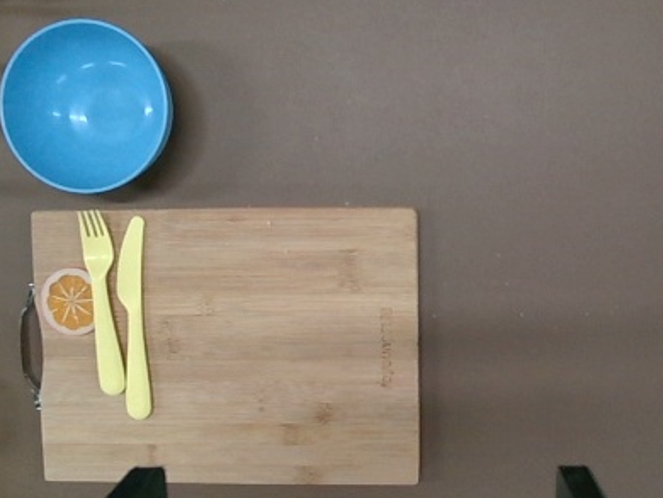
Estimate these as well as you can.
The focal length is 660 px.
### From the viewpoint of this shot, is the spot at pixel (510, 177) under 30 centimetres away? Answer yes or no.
no

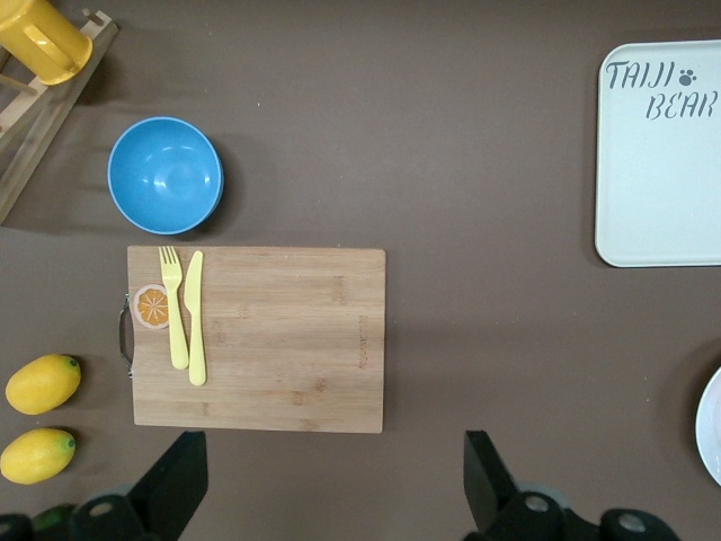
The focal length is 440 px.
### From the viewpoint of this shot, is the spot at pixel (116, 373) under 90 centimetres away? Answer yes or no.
yes

